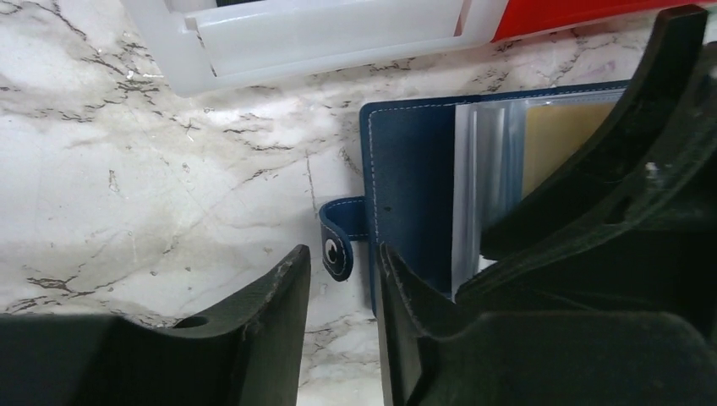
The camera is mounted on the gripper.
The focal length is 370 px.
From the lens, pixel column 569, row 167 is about 15 centimeters away.
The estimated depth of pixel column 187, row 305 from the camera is 17 centimeters.
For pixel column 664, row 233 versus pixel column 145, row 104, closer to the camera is pixel column 664, row 233.
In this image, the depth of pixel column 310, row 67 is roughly 13 centimeters.
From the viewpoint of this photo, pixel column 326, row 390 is 19 centimeters away.
